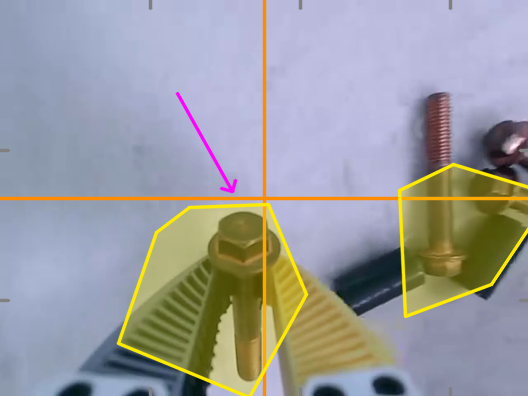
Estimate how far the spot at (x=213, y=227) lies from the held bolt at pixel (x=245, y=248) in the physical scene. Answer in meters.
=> 0.060 metres
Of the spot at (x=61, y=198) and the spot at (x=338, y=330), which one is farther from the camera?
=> the spot at (x=61, y=198)
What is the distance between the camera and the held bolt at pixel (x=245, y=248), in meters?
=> 0.108 metres
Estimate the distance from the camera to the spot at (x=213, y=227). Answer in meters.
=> 0.165 metres
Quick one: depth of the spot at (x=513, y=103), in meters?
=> 0.164 metres
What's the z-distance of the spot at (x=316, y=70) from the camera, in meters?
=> 0.161 metres
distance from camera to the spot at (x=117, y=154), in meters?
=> 0.162 metres
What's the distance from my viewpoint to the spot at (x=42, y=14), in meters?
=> 0.157 metres
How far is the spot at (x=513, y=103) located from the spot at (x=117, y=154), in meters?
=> 0.175 metres
